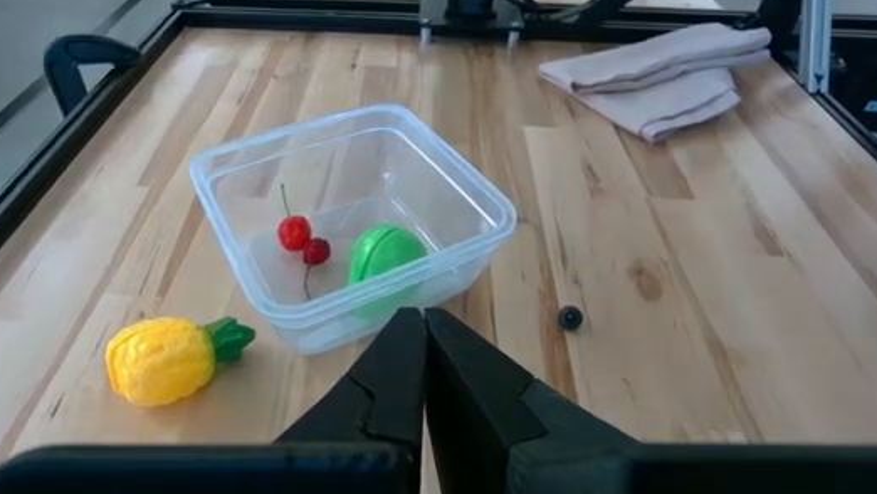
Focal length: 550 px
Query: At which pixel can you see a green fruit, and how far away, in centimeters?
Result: (387, 254), 33.9 centimeters
